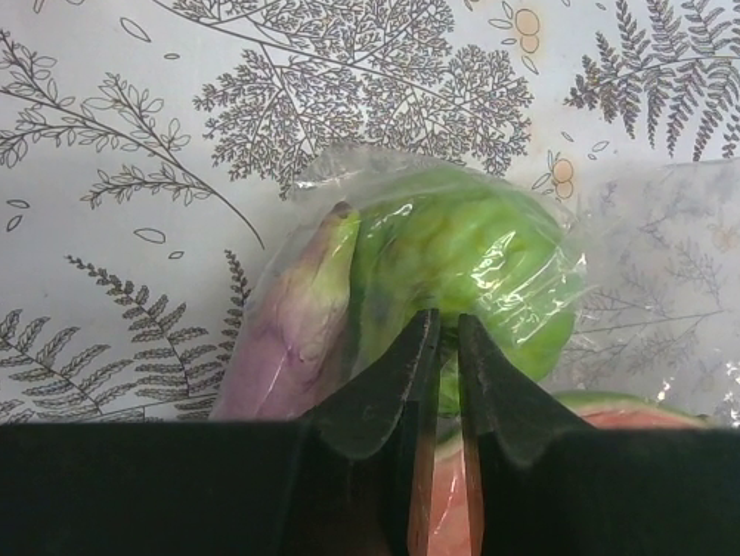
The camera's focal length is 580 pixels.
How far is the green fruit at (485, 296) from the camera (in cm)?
16.2
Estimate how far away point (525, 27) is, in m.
0.221
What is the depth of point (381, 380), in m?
0.097
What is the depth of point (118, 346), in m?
0.176
